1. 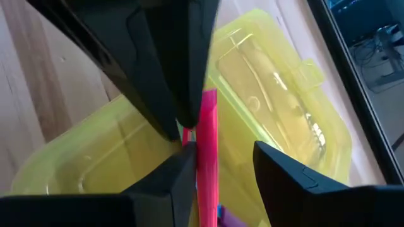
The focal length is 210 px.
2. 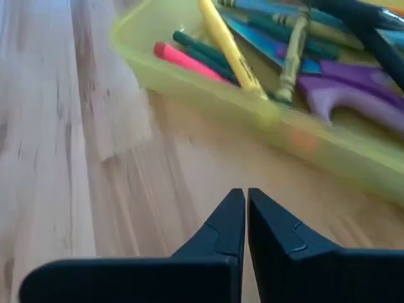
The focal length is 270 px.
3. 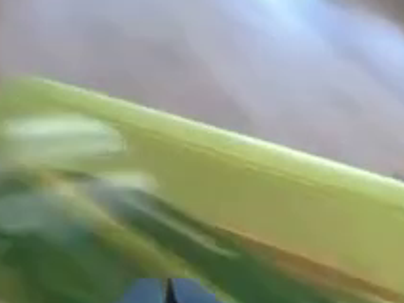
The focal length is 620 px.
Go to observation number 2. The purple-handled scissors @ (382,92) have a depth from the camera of 13 cm.
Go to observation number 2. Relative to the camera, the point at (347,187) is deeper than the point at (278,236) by 6 cm.
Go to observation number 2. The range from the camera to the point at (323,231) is 12 cm.
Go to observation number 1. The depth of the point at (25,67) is 13 cm.
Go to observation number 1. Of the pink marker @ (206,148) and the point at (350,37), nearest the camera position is the pink marker @ (206,148).
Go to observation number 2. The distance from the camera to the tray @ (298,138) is 13 cm.
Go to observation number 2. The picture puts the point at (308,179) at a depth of 13 cm.
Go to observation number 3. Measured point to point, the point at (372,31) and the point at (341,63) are 6 cm apart.
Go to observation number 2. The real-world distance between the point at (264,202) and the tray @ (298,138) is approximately 5 cm.
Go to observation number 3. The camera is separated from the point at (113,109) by 26 cm.
